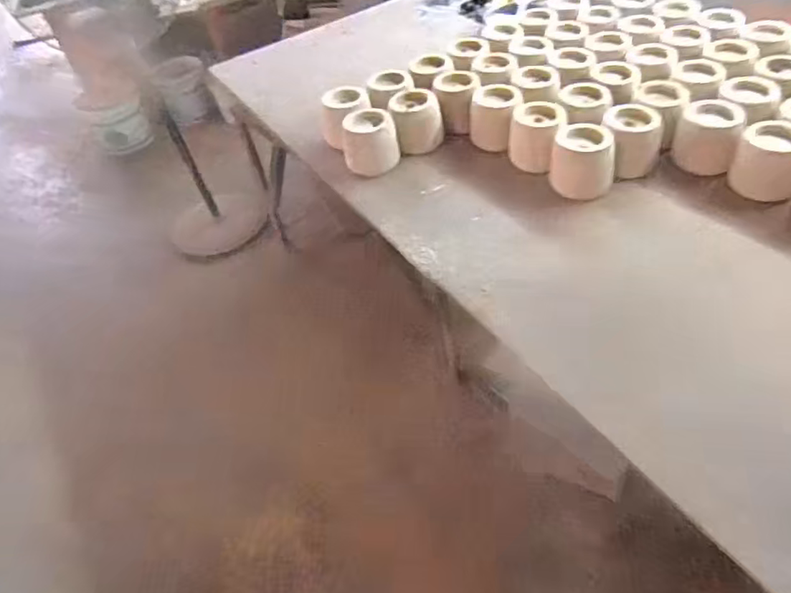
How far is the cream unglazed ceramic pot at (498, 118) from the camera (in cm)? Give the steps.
Endpoints: (496, 83), (496, 153)
Physical span ≈ 17.3 cm
Apparent span = 153 − 83 = 70 px
Focal length ≈ 580 px
Depth = focal length × physical span ÷ apparent span = 580 × 17.3 ÷ 70 = 143.3 cm
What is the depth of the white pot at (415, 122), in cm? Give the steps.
Endpoints: (407, 89), (428, 153)
Physical span ≈ 17.4 cm
Apparent span = √((428 − 407)² + (153 − 89)²) = 67 px
Depth = focal length × physical span ÷ apparent span = 580 × 17.4 ÷ 67 = 150.6 cm
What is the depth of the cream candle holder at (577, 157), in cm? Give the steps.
Endpoints: (581, 123), (581, 201)
Physical span ≈ 17.5 cm
Apparent span = 201 − 123 = 78 px
Depth = focal length × physical span ÷ apparent span = 580 × 17.5 ÷ 78 = 130.1 cm
